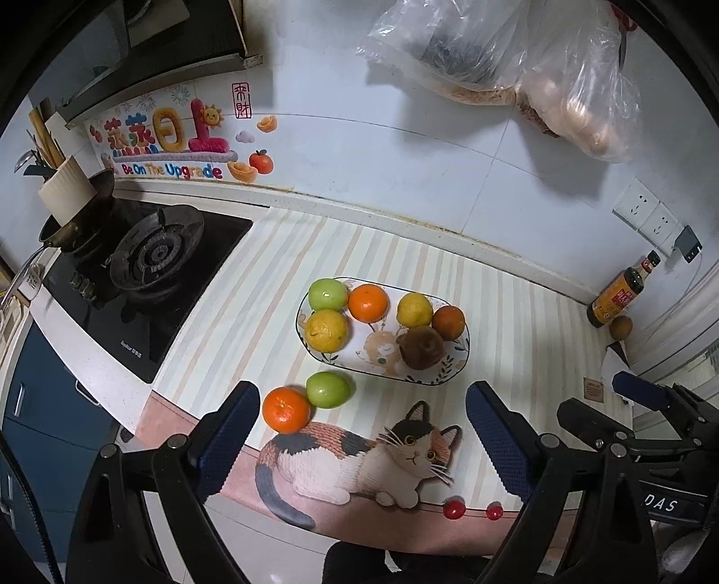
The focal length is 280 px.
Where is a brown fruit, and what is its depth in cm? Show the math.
Pixel: (421, 347)
Edges: (401, 356), (441, 337)
Size in the image = sqrt((441 - 401)^2 + (356 - 337)^2) = 44 px
Real size ≈ 6.4 cm
Distance = focal length * real size / size in the image = 280 * 6.4 / 44 = 40.7 cm
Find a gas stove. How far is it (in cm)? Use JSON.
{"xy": [152, 256], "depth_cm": 47.0}
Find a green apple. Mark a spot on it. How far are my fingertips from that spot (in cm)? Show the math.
Where the fingertips would meet: at (361, 377), depth ≈ 13.1 cm
Green apple: at (327, 390), depth ≈ 34.3 cm
Ahead = object depth - fingertip depth = 34.3 - 13.1 = 21.2 cm
Right of the fingertips ≈ -4.3 cm
Down from the fingertips ≈ 7.5 cm
Distance = sqrt(ahead^2 + right^2 + down^2) = sqrt(21.2^2 + (-4.3)^2 + 7.5^2) = 22.9 cm
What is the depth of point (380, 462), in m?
0.341
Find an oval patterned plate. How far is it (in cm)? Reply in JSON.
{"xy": [449, 375], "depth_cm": 39.0}
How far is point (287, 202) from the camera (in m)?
0.574
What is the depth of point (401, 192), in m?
0.493
